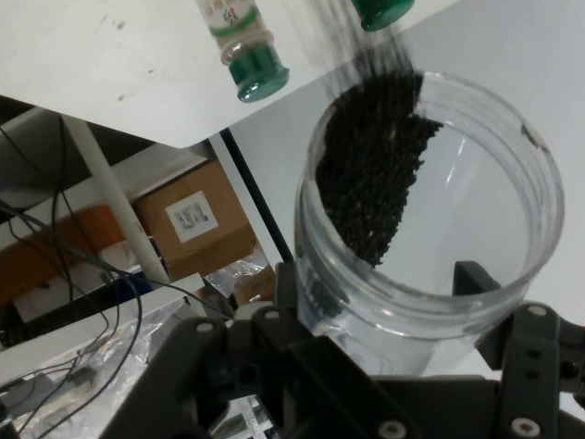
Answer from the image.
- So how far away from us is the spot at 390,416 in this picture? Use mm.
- 96 mm
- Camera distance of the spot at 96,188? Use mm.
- 1185 mm
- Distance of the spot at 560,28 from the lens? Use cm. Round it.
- 92 cm
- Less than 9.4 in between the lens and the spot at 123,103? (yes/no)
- no
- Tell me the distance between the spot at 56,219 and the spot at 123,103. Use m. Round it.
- 0.75 m
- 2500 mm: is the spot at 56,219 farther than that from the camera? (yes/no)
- no
